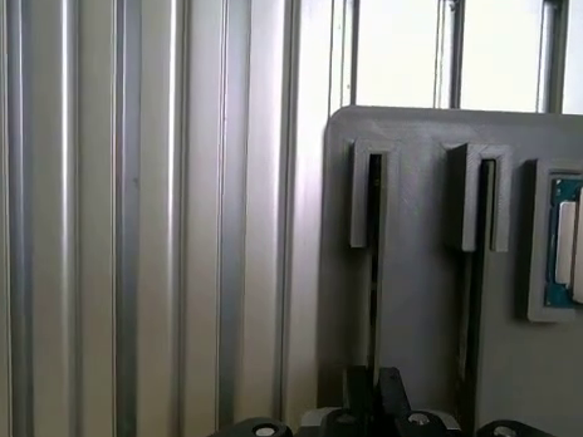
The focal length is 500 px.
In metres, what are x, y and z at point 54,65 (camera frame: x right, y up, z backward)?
(-0.087, 0.056, -0.191)

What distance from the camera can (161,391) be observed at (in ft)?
0.629

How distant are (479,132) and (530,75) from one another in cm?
3.2

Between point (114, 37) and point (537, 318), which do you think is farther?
point (114, 37)

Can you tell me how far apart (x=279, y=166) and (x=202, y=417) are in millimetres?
101

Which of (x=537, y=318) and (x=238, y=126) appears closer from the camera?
(x=537, y=318)

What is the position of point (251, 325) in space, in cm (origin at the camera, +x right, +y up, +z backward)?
(-1.5, -4.1, -19.0)

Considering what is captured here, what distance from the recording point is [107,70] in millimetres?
191

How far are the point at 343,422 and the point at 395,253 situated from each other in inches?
3.28

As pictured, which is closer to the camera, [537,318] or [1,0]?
[537,318]

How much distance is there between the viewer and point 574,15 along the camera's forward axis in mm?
180

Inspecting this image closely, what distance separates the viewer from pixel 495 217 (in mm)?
154

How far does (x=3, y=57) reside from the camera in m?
0.192

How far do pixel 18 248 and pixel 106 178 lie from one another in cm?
4.3

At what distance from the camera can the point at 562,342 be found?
176mm

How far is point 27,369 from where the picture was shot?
19.5cm

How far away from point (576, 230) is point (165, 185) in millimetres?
149

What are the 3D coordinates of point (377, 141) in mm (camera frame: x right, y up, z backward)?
(31, 28, -178)

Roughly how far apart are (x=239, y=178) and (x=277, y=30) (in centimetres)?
5.7

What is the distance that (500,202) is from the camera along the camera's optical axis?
6.01 inches

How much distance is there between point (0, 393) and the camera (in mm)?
194
